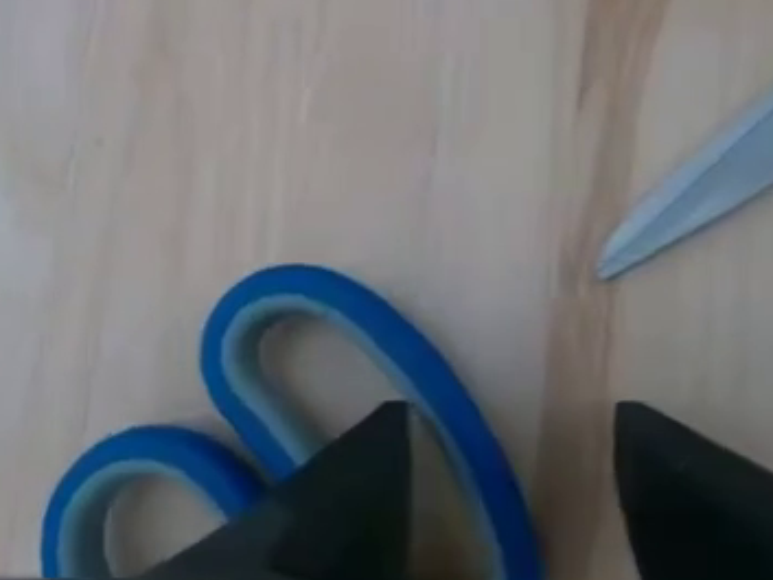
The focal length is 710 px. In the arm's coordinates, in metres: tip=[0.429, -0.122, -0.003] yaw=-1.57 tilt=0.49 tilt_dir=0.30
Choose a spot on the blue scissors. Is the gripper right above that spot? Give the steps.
Blue scissors: pixel (500, 500)
Going straight down, the gripper lands at: (516, 435)
Error right in the picture ≈ -0.002 m
Error up in the picture ≈ -0.009 m
Picture right, in the arm's axes = (cos(yaw), sin(yaw)) = (cos(-1.57), sin(-1.57)) = (0.001, -1.000)
Picture up, in the arm's axes = (-sin(yaw), cos(yaw)) = (1.000, 0.001)
Move = error right × picture right + error up × picture up = -0.002 × (0.001, -1.000) + (-0.009) × (1.000, 0.001) = (-0.009, 0.002) m
New position = tip + move = (0.429, -0.122) + (-0.009, 0.002) = (0.420, -0.120) m
Length of the move = √((-0.009)² + 0.002²) = 0.009 m
Lined up (within 0.02 m)? 0.009 < 0.02, so yes
